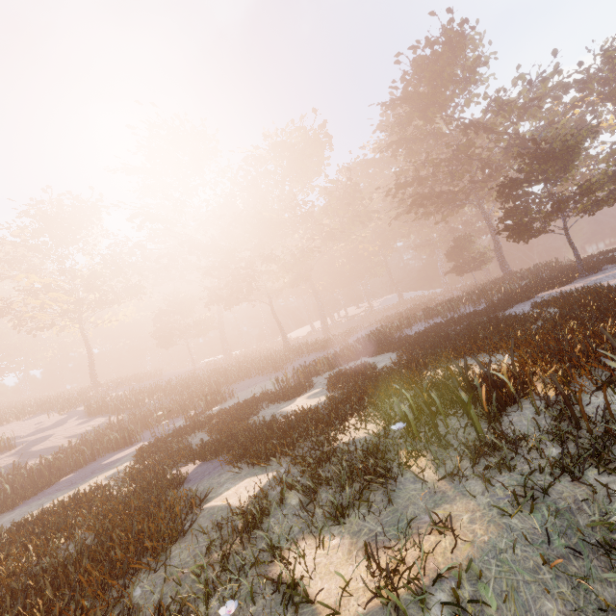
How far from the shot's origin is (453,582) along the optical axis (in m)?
3.04

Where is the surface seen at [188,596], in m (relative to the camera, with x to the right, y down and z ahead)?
(-1.48, 3.56, 3.80)

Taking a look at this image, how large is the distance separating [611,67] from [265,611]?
47535mm

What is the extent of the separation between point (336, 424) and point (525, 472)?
4.99m

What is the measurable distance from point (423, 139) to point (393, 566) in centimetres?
4044

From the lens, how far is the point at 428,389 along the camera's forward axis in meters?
8.03

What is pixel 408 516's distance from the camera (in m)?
4.06

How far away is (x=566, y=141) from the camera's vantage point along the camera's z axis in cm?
1759

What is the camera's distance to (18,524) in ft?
31.8

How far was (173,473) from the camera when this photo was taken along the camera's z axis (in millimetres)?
9766

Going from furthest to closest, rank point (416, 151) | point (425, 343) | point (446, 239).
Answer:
point (446, 239) > point (416, 151) > point (425, 343)

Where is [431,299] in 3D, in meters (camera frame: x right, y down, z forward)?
(19.05, -1.26, 47.44)

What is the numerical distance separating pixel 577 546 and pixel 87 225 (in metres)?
51.6

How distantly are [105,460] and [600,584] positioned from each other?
20937 millimetres

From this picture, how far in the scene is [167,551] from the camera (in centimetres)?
549

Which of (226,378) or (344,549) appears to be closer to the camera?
(344,549)

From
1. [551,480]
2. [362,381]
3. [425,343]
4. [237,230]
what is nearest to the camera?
[551,480]

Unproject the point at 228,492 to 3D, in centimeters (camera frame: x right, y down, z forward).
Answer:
(-181, 420, 702)

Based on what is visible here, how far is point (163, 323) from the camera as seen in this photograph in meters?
50.5

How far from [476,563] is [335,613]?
1521 millimetres

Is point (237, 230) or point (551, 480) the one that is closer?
point (551, 480)

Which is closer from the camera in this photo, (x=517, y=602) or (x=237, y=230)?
(x=517, y=602)

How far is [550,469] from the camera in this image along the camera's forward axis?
12.6ft
